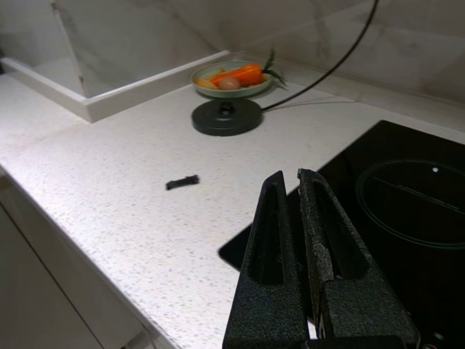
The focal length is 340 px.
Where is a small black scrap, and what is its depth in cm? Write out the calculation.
Pixel: (190, 180)
Edges: (166, 186), (199, 179)
Apparent size = sqrt((199 - 166)**2 + (186 - 179)**2) = 34 px
True size ~ 5.0 cm
Depth = focal length * true size / apparent size = 340 * 5.0 / 34 = 50.0 cm
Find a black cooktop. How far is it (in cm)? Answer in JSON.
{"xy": [456, 211], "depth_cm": 44.6}
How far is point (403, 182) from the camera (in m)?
0.49
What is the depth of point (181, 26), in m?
0.77
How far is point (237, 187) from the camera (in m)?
0.51
